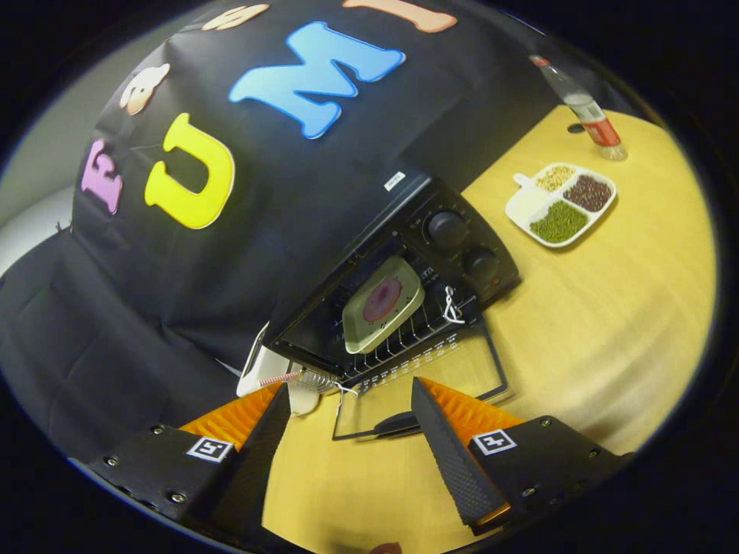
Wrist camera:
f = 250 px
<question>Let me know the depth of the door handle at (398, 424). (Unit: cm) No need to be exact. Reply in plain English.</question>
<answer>About 22 centimeters from the camera.</answer>
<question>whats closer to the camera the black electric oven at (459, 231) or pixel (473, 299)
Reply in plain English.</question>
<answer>I'd say the black electric oven at (459, 231).</answer>
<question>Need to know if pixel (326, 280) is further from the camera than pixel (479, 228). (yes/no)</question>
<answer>yes</answer>
